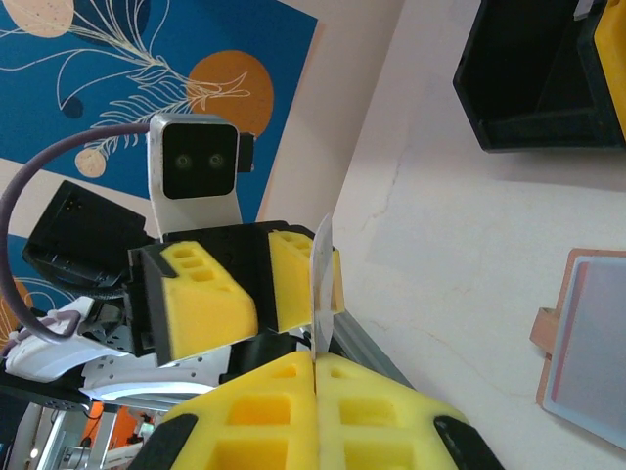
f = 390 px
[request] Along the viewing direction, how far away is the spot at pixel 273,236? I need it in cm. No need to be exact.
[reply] 21
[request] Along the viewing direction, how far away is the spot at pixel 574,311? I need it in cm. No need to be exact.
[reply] 23
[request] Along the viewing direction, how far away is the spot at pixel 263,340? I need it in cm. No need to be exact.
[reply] 45
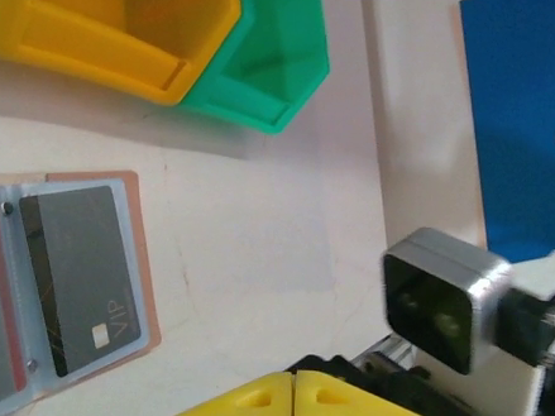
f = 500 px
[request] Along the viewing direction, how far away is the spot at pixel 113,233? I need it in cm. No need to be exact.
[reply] 27
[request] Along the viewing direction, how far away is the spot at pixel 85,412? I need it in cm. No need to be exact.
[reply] 25
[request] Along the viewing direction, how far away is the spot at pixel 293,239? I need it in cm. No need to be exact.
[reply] 46
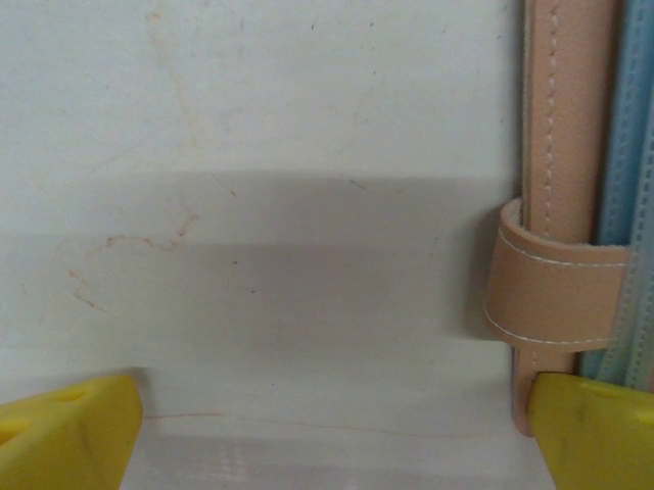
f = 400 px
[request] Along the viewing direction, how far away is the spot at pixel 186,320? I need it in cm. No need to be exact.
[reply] 9
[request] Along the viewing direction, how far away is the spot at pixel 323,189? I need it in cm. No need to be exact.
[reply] 8
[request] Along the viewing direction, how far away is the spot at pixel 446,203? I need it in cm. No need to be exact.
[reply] 8
